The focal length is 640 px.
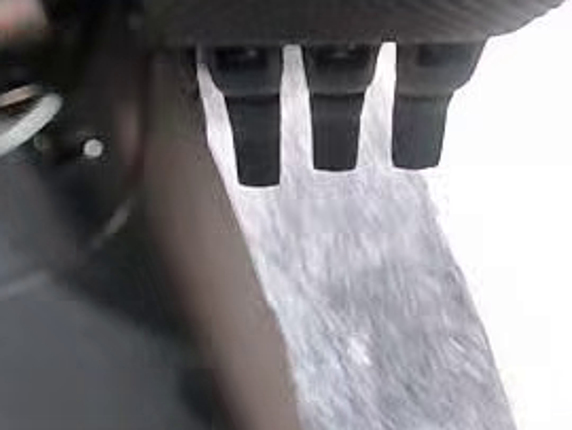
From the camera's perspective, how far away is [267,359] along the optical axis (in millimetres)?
85

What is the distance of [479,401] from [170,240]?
0.58m

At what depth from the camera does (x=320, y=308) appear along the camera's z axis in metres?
0.63

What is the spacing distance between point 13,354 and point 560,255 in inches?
25.25

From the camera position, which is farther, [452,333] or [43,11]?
[452,333]

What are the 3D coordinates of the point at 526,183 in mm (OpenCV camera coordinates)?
(243, -33, 658)

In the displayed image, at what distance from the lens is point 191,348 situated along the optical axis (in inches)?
2.69

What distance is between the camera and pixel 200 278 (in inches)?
2.72

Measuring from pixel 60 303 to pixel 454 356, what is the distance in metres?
0.59

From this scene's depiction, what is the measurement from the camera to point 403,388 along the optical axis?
60.1cm

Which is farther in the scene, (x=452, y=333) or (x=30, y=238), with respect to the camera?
(x=452, y=333)

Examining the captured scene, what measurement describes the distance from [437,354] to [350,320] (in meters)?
0.09

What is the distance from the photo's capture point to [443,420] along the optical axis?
23.18 inches

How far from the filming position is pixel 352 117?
13.7 centimetres

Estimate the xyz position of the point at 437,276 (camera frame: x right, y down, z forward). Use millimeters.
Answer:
(147, 60, 632)

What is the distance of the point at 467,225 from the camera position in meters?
0.65

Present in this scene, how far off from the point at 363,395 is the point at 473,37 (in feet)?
1.84

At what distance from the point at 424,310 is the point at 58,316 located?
58.8 centimetres

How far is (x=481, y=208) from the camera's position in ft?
2.14

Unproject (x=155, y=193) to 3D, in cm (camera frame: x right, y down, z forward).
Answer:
(-1.3, -0.2, 6.3)
